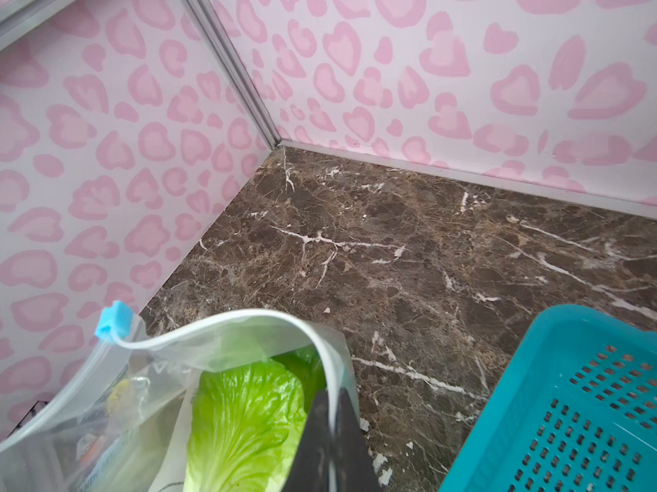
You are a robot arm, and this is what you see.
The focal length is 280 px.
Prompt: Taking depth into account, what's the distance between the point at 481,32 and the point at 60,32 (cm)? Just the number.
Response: 60.6

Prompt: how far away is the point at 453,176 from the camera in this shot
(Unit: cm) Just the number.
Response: 47.6

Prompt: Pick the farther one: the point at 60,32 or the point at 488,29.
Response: point at 60,32

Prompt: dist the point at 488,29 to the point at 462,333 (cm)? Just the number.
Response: 34.4

